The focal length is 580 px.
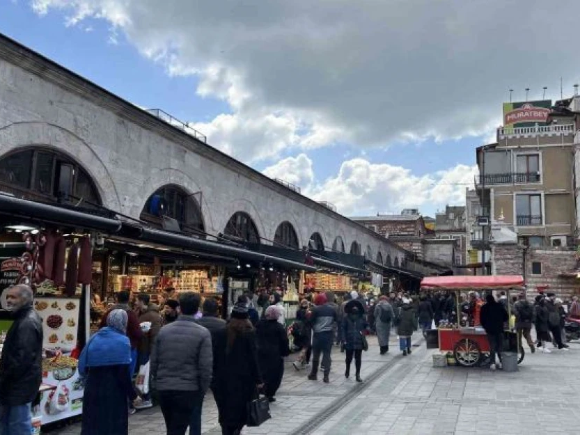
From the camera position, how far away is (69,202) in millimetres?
11842

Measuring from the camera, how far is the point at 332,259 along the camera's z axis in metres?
22.7

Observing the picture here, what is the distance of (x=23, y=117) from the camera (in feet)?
35.3

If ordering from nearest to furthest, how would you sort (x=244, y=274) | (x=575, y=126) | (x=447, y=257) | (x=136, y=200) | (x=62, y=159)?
(x=62, y=159) → (x=136, y=200) → (x=244, y=274) → (x=575, y=126) → (x=447, y=257)

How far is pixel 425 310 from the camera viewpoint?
72.6 feet

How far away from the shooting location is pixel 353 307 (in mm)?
12054

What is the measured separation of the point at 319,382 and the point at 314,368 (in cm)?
32

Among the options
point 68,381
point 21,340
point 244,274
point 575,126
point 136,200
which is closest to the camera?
point 21,340

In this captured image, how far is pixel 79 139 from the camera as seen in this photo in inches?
480

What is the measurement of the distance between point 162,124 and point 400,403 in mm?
9178

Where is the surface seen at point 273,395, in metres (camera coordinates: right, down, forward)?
(-0.25, 2.76, 8.93)

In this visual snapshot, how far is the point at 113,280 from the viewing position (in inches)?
573

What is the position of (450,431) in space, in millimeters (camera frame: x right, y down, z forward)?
(2128, 2849, 7565)

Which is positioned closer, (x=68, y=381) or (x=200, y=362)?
(x=200, y=362)

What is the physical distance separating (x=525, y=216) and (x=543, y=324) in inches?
992

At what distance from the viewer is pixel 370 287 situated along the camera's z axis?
95.0ft

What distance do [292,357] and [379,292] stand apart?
53.8 ft

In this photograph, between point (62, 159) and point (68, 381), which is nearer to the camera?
point (68, 381)

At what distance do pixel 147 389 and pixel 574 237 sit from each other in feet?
118

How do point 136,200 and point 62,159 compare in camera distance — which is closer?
point 62,159

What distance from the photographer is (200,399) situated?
592 cm

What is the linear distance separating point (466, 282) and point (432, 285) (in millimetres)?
962

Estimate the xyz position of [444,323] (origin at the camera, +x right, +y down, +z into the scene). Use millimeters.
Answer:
(5431, 3718, 20013)
